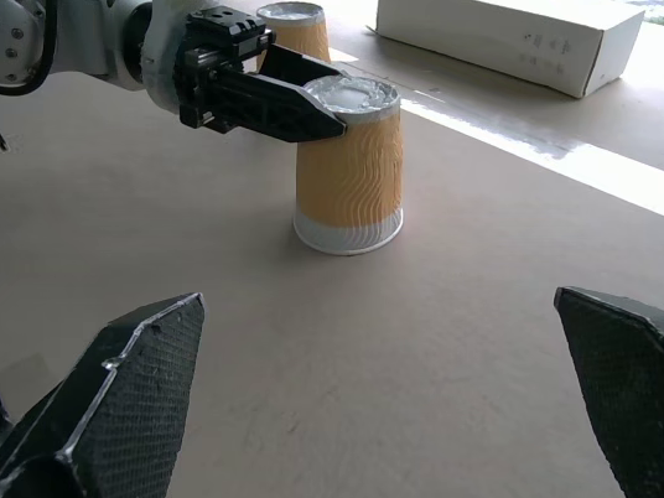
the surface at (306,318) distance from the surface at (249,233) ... 8.5 centimetres
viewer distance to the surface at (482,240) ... 30.2 centimetres
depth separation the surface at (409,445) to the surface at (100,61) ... 9.0 centimetres
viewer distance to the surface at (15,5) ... 26.1 centimetres
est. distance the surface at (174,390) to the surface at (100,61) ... 27.0 centimetres
